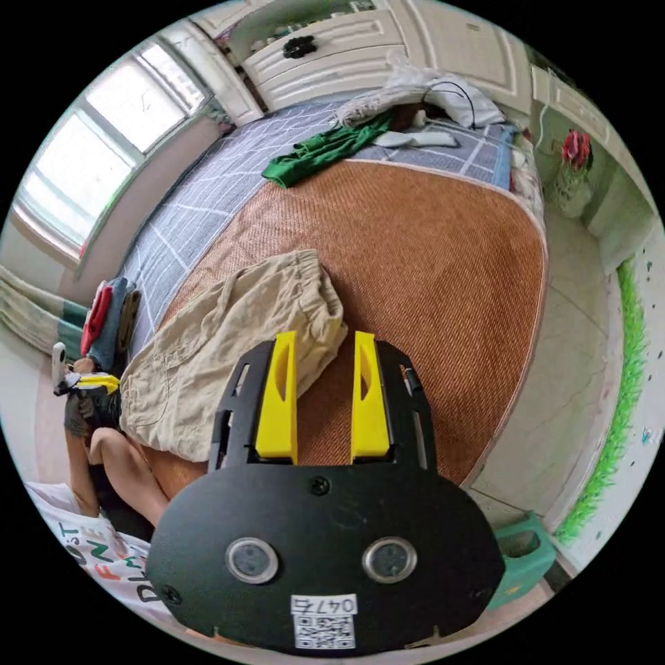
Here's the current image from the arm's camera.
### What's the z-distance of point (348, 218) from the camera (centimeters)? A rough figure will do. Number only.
28

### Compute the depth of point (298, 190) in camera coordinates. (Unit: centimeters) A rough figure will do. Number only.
35

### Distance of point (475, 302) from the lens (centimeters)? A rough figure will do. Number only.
19

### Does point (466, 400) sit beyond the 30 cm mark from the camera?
no

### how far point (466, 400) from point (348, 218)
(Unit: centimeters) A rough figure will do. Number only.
30

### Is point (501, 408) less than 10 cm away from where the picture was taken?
no

